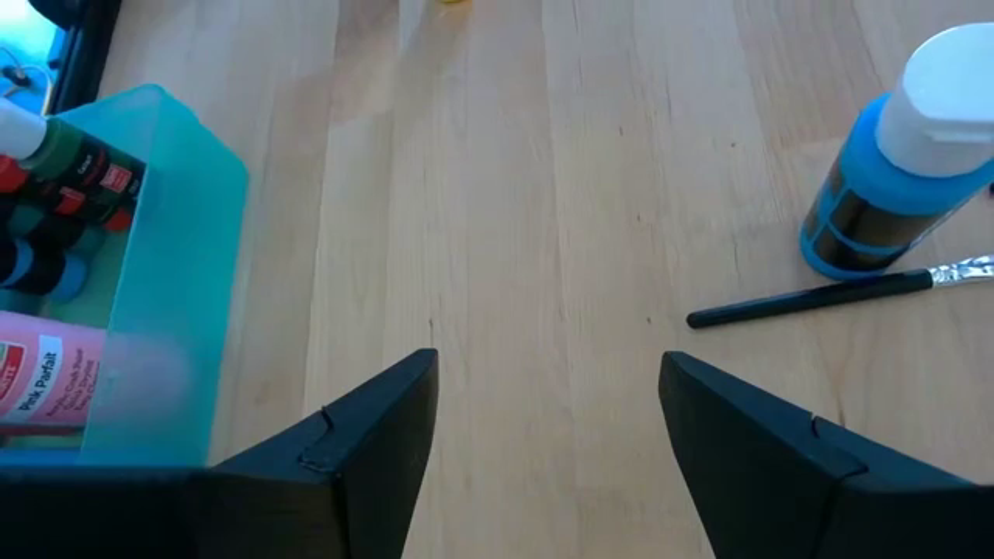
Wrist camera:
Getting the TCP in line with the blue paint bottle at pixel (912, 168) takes 9 centimeters right and 4 centimeters up.
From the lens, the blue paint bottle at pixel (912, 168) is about 12 centimeters away.
